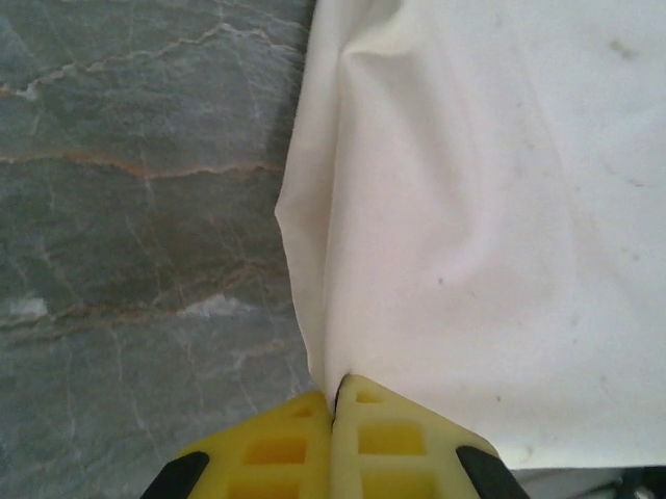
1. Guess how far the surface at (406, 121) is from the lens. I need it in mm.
Approx. 123 mm.
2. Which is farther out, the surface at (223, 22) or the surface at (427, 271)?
The surface at (427, 271).
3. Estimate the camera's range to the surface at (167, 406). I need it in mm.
Approx. 129 mm.
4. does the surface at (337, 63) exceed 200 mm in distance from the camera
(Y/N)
N.
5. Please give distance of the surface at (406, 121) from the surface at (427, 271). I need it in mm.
Approx. 50 mm.
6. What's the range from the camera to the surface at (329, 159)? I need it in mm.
Approx. 118 mm.
